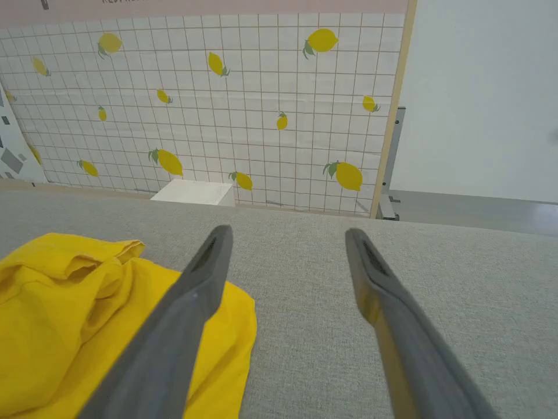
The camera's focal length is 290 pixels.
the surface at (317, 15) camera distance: 0.658 meters
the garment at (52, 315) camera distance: 0.163 meters
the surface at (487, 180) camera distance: 0.953 meters
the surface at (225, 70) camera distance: 0.765 meters
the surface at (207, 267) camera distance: 0.083 meters
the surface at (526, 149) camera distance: 0.879 meters
